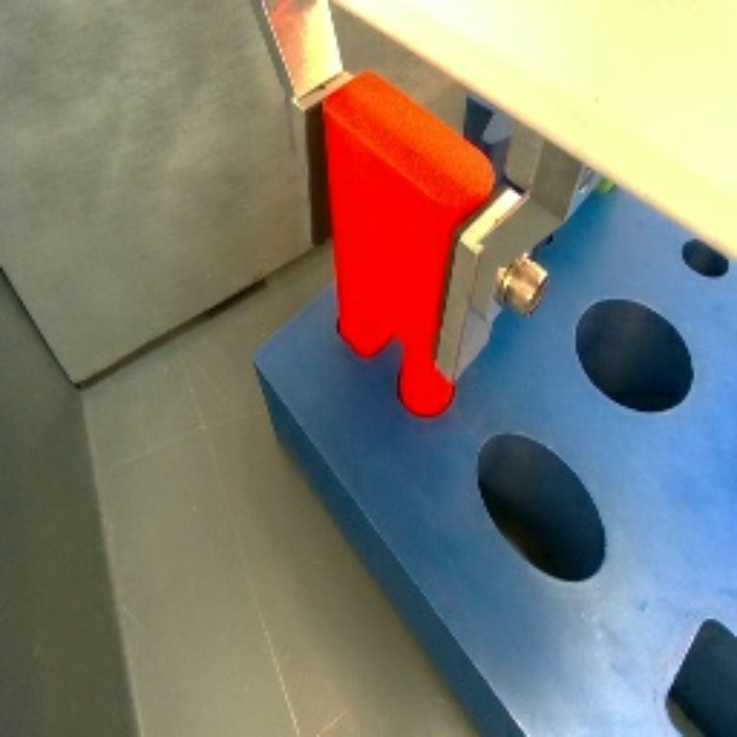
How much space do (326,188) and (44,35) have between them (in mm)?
185

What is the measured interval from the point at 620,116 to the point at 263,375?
148 millimetres

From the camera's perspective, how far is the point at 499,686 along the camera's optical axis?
12.4 centimetres

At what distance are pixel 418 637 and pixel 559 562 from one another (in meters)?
0.064

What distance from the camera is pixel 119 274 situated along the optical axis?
245mm

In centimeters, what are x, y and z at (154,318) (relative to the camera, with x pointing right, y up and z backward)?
(-11.6, 2.3, -25.2)

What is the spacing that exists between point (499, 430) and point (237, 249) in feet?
0.568

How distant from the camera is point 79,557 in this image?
7.38 inches

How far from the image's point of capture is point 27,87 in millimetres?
225

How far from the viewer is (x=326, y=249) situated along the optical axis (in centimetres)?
28.7

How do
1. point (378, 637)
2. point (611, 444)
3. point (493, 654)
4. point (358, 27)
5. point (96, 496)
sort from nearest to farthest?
point (493, 654) → point (611, 444) → point (378, 637) → point (96, 496) → point (358, 27)

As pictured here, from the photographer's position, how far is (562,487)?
0.165 meters

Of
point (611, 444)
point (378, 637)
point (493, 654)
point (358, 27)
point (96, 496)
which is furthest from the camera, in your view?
point (358, 27)

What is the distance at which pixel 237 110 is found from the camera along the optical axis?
258 mm

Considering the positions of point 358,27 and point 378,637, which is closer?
point 378,637

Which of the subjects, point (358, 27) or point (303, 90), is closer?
point (303, 90)

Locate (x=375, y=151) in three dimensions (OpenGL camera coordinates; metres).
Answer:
(0.004, 0.045, -0.122)

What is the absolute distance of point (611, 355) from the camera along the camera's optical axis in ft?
0.689

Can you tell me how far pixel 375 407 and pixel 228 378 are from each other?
0.107 m

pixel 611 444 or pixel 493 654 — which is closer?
pixel 493 654

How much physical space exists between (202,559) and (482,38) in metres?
0.186

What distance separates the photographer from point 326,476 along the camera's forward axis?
17.2 cm

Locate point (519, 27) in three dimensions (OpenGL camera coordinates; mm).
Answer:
(25, 41, -70)
